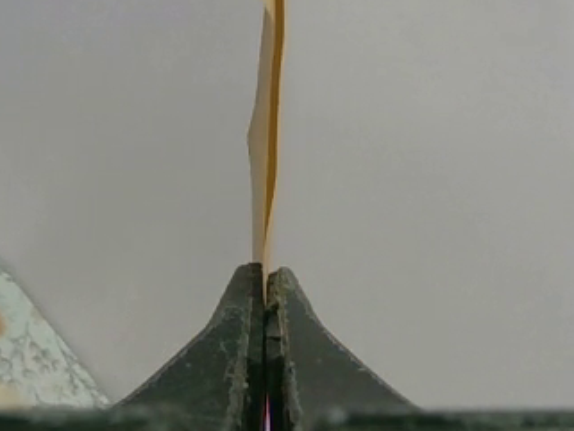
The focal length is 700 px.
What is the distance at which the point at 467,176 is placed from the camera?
58.1 cm

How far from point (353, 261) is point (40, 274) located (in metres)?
0.347

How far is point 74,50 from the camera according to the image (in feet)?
2.230

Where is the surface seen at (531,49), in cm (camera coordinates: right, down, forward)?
(19.1, -13.0, 54.5)

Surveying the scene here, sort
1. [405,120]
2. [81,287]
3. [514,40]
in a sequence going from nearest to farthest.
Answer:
[514,40] → [405,120] → [81,287]

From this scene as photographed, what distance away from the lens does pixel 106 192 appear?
700 mm

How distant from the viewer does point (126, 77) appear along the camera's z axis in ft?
2.189

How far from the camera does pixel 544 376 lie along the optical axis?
0.594 meters

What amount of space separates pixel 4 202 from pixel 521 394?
0.550 metres

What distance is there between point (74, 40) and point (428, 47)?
13.48 inches

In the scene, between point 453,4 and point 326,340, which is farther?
point 453,4

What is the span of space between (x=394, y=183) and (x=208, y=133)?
179 mm

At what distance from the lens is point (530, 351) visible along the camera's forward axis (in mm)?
593

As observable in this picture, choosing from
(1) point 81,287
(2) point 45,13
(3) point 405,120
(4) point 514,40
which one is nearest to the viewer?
(4) point 514,40

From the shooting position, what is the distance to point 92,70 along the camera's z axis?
67.8 cm

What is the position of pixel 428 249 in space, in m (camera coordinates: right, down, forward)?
(0.121, 0.029, 0.604)

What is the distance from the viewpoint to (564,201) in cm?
56.0

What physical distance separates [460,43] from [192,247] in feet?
1.018

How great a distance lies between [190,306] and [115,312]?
0.089 m

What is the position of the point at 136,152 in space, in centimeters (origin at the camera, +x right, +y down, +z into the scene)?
(-14.7, -6.1, 68.0)

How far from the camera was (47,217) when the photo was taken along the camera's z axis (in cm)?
73.1

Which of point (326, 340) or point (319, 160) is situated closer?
point (326, 340)

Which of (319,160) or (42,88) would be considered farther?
(42,88)
